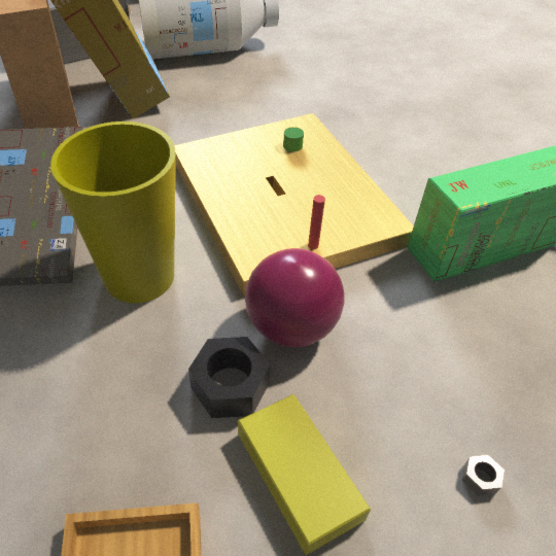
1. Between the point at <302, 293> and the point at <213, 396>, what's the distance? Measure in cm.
7.1 cm
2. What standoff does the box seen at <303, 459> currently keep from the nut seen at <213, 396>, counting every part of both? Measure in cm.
0.6 cm
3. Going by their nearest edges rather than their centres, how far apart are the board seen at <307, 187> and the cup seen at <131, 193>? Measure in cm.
3.3 cm
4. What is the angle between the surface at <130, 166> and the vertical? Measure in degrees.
6 degrees
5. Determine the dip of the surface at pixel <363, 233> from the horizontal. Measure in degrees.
0 degrees
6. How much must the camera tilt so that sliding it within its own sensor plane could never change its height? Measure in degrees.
42 degrees
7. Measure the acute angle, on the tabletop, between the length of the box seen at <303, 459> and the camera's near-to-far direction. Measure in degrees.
33 degrees
